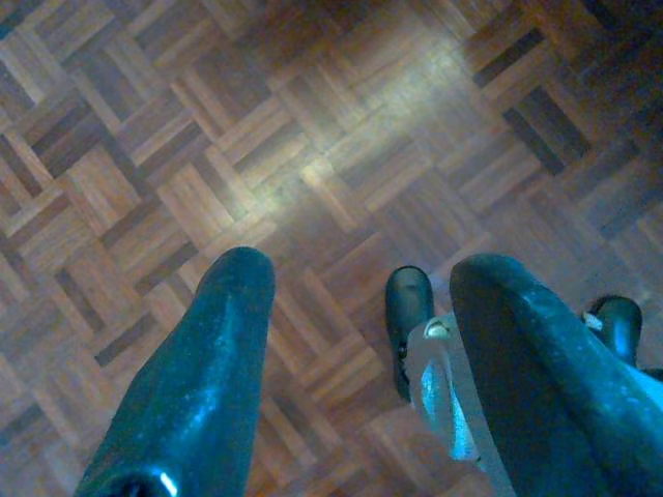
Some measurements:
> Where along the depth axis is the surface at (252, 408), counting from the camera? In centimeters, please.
Approximately 6.9 cm.
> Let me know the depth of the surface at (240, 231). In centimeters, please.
Approximately 67.0 cm.
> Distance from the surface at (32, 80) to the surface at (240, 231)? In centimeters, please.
Approximately 45.3 cm.
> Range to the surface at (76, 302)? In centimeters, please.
Approximately 69.4 cm.
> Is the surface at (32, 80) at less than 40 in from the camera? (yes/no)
Yes.
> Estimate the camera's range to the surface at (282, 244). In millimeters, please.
Approximately 663 mm.
